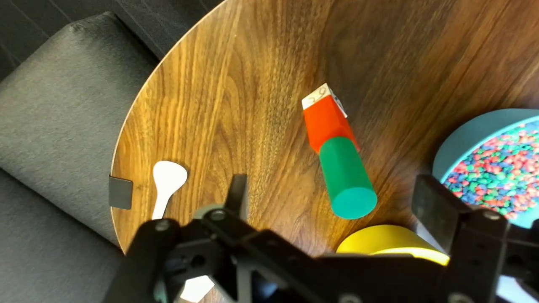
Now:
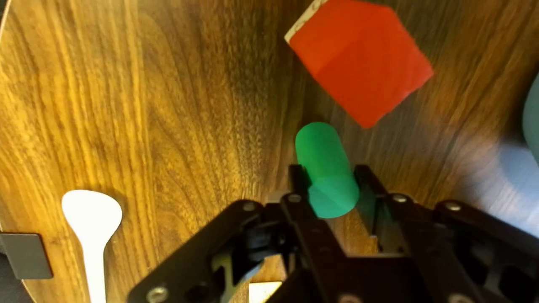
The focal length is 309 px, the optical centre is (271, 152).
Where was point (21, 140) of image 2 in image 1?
[141, 127]
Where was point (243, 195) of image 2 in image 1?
[259, 180]
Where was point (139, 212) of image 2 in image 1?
[195, 179]
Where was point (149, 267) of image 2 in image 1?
[190, 213]
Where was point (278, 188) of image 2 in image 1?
[281, 179]
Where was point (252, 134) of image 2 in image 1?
[272, 146]
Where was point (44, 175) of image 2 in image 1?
[147, 148]
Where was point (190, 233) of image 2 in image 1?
[220, 197]
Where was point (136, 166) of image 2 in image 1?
[201, 152]
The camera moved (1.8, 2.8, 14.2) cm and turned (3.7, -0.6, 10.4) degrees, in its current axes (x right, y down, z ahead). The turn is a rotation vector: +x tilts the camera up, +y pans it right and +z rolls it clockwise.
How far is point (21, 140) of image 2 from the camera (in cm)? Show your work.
In image 1: (141, 127)
Lens distortion: small
With the camera's turn undone = (141, 127) rotated by (-3.7, 0.6, -10.4) degrees = (144, 170)
Disparity in x = 144 - 21 = 123 px
Pixels from centre = 144 - 271 = -127 px
Depth = (focal length * move right - pixels from centre * move ahead) / disparity = (309 * 1.8 - (-127) * 14.2) / 123 = (556.2 - (-1803.4)) / 123 = 2359.6 / 123 = 19.2 cm
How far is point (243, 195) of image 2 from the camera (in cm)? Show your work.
In image 1: (259, 180)
Lens distortion: small
With the camera's turn undone = (259, 180) rotated by (-3.7, 0.6, -10.4) degrees = (269, 202)
Disparity in x = 269 - 243 = 26 px
Pixels from centre = 269 - 271 = -2 px
Depth = (focal length * move right - pixels from centre * move ahead) / disparity = (309 * 1.8 - (-2) * 14.2) / 26 = (556.2 - (-28.4)) / 26 = 584.6 / 26 = 22.5 cm
